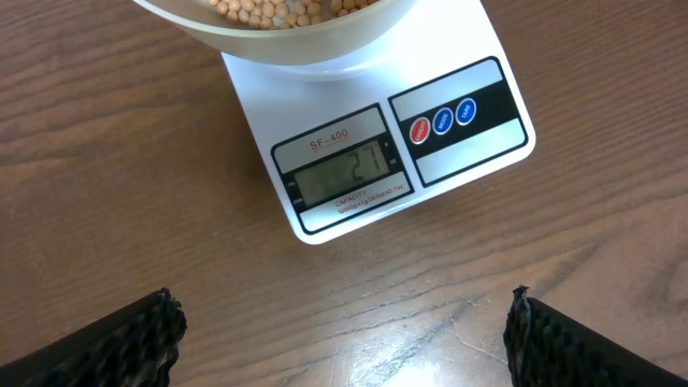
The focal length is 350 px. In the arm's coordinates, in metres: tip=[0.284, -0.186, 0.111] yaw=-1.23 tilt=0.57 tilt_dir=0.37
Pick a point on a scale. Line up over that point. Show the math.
Scale: at (388, 123)
Going straight down, the gripper lands at: (348, 270)
Offset right in the picture ≈ 0.023 m
Offset up in the picture ≈ 0.085 m
Picture right, in the arm's axes = (cos(yaw), sin(yaw)) = (cos(-1.23), sin(-1.23)) = (0.334, -0.942)
Picture up, in the arm's axes = (-sin(yaw), cos(yaw)) = (0.942, 0.334)
Move = offset right × picture right + offset up × picture up = 0.023 × (0.334, -0.942) + 0.085 × (0.942, 0.334) = (0.088, 0.007) m
Goal = tip + move = (0.284, -0.186) + (0.088, 0.007) = (0.372, -0.179) m
Length of the move = √(0.088² + 0.007²) = 0.088 m
Lined up to begin with (within 0.02 m)? 0.088 ≥ 0.02, so no
